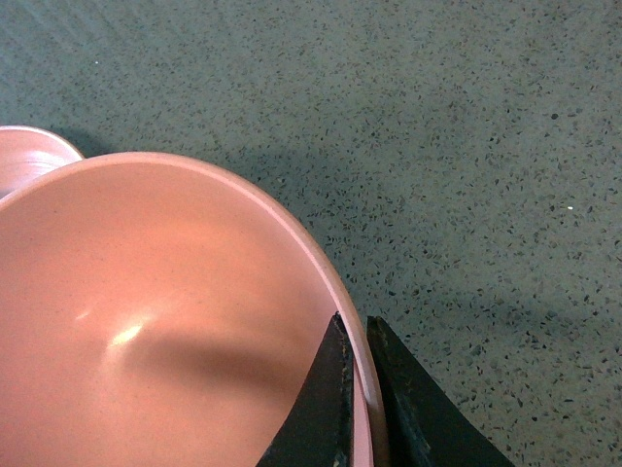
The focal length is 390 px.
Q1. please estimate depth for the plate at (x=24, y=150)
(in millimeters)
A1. Approximately 235 mm

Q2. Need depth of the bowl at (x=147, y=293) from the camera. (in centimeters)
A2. Approximately 13.7 cm

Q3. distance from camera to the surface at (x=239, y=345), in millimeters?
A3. Approximately 132 mm

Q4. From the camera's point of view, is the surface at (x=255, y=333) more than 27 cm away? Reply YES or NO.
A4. NO

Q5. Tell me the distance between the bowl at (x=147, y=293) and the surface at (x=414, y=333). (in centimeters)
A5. Approximately 10.5 cm

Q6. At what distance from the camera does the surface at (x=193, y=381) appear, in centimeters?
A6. Approximately 13.3 cm

